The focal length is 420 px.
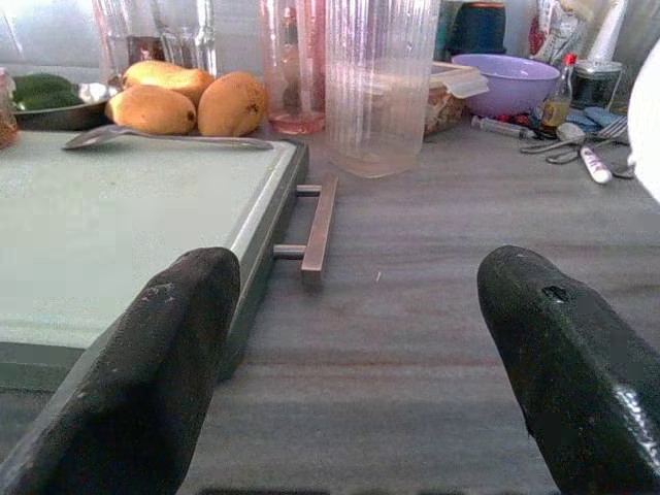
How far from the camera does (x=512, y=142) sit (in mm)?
456

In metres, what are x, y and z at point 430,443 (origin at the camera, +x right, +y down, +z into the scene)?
(0.036, 0.073, 0.154)

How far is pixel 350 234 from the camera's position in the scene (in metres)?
0.280

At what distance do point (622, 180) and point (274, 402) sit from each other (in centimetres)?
36.7

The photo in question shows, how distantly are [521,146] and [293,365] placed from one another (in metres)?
0.376

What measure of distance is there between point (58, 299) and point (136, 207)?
9.6 cm

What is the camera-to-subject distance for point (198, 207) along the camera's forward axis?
27.1cm

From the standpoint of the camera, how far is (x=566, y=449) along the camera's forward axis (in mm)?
66

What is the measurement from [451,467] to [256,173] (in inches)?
9.50

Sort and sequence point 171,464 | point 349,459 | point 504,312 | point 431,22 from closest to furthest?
point 171,464, point 504,312, point 349,459, point 431,22

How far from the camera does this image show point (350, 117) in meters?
0.350

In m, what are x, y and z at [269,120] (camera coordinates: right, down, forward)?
(-0.073, -0.143, 0.480)

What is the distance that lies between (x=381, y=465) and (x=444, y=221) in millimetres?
190

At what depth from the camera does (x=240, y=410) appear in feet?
0.538

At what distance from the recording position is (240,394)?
0.170 meters

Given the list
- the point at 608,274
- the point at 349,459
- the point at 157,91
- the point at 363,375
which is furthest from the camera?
the point at 157,91

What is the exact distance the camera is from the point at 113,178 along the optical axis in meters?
0.310

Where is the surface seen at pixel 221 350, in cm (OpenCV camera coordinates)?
(-2.4, 2.3, 9.0)

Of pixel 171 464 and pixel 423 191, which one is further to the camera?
pixel 423 191

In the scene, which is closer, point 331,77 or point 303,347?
point 303,347

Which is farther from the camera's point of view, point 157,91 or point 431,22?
point 157,91

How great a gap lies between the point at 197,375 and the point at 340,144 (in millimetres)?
321

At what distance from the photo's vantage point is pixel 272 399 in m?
0.169
